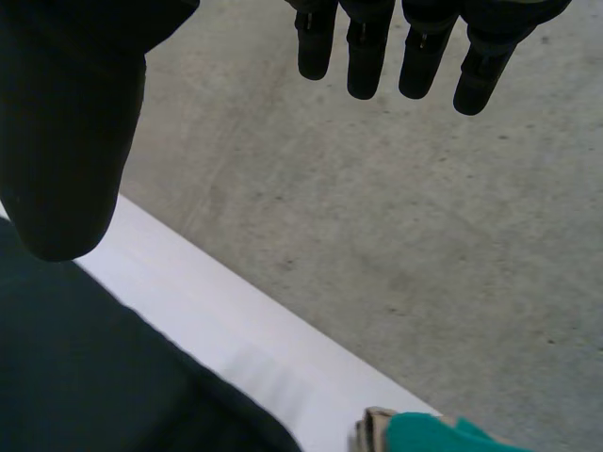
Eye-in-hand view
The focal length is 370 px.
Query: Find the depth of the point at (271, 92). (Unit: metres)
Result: About 0.663 metres.
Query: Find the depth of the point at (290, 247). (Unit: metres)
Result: About 0.683 metres.
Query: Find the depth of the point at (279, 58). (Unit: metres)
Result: About 0.654 metres.
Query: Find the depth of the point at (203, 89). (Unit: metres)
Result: About 0.692 metres.
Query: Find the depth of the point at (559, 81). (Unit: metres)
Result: About 0.558 metres.
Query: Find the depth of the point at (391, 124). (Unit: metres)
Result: About 0.621 metres.
